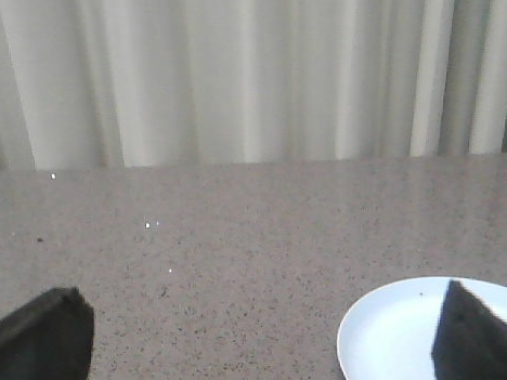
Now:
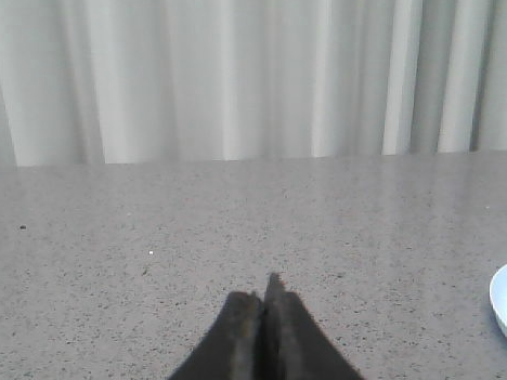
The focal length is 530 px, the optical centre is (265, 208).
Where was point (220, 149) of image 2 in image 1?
[241, 151]
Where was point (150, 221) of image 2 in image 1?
[168, 234]
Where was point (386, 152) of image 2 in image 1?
[414, 153]
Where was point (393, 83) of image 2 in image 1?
[423, 82]
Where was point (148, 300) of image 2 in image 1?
[167, 327]
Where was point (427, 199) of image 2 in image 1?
[459, 210]
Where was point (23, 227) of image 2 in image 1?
[40, 240]
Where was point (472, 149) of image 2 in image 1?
[506, 151]
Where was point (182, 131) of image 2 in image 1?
[202, 133]
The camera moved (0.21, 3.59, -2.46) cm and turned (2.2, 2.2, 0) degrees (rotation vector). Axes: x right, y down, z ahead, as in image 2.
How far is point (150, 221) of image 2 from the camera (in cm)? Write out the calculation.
Same point in image 1: (168, 234)
Lens distortion: small
With the camera's turn undone = (168, 234) rotated by (-2.2, -2.2, 0) degrees = (147, 255)
Disparity in y = 255 − 221 = 34 px
Pixels from centre = 255 − 208 = 47 px
Depth = (focal length × move down − pixels from centre × move ahead) / disparity = (530 × 3.59 − 47 × (-2.46)) / 34 = (1902.7 − (-115.62)) / 34 = 2018.32 / 34 = 59.4 cm
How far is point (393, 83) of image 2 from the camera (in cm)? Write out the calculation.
Same point in image 1: (423, 82)
Lens distortion: small
With the camera's turn undone = (423, 82) rotated by (-2.2, -2.2, 0) degrees = (400, 105)
Disparity in y = 105 − 83 = 22 px
Pixels from centre = 105 − 208 = -103 px
Depth = (focal length × move down − pixels from centre × move ahead) / disparity = (530 × 3.59 − (-103) × (-2.46)) / 22 = (1902.7 − 253.38) / 22 = 1649.32 / 22 = 75.0 cm
